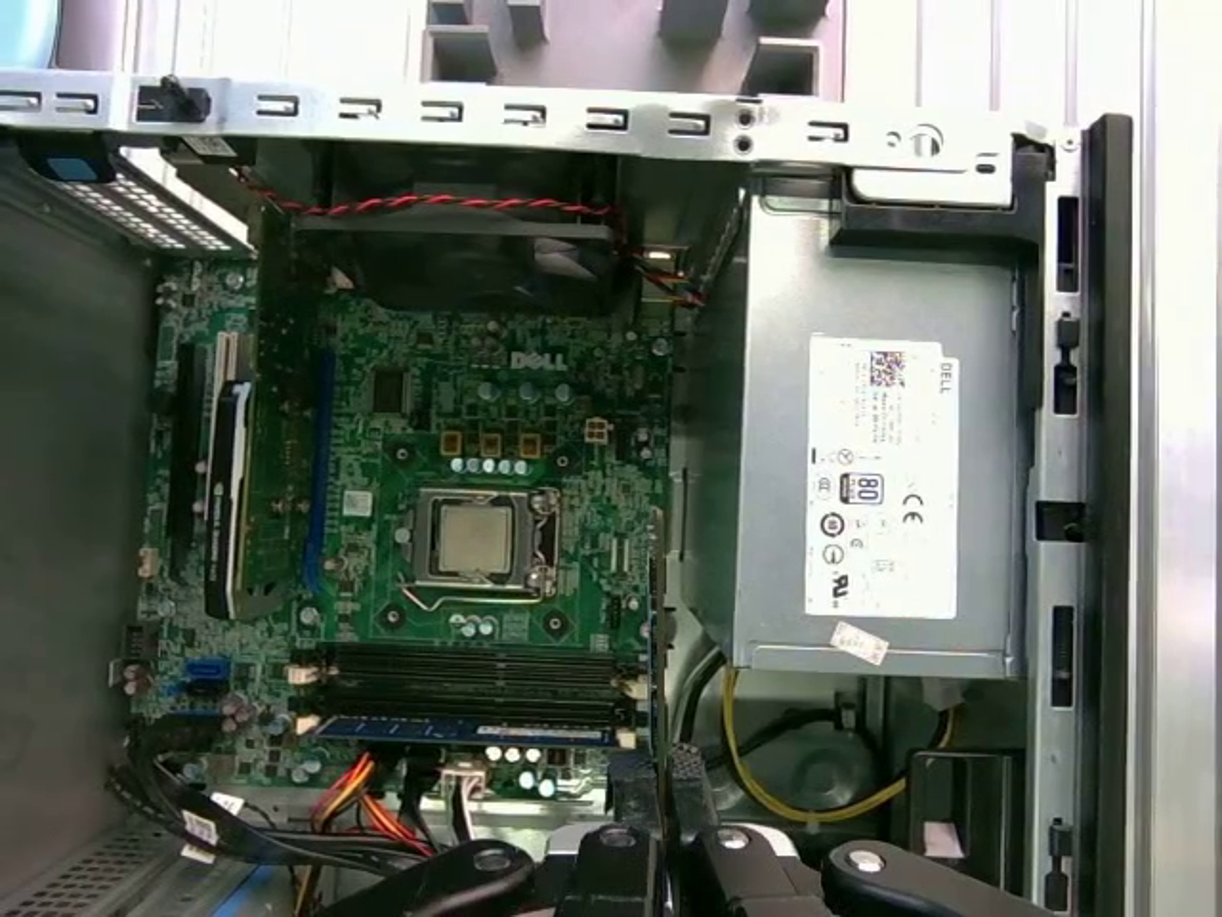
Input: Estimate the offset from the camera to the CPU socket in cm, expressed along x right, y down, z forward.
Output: (-5.9, 3.3, 34.6)
